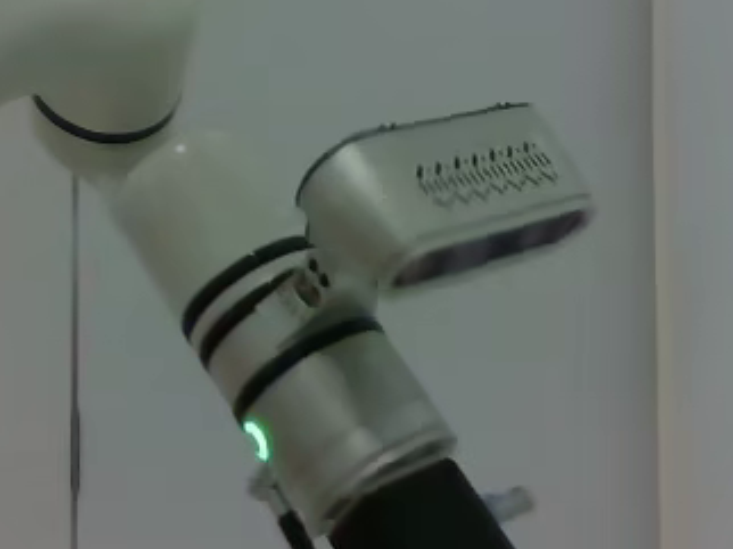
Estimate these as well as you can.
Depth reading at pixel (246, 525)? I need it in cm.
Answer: 84cm, roughly.
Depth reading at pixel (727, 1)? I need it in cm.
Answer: 91cm, roughly.
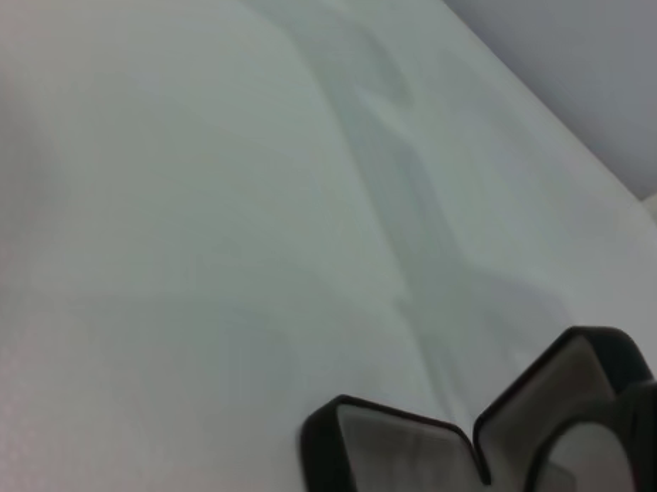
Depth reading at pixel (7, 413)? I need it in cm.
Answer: 14cm, roughly.
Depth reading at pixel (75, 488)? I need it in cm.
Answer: 14cm, roughly.
